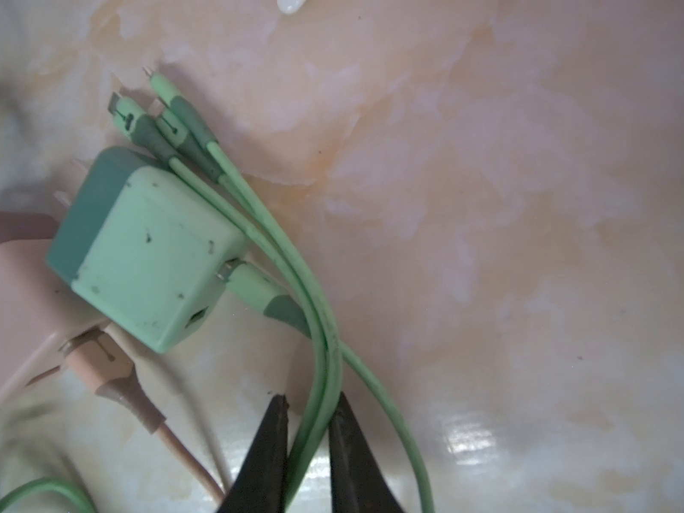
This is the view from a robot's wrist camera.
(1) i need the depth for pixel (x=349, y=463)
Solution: around 68mm
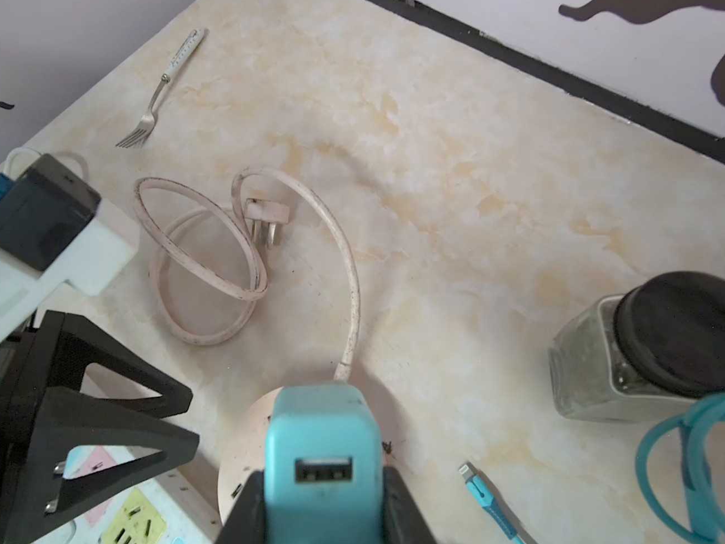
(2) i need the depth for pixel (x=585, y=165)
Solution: around 301mm
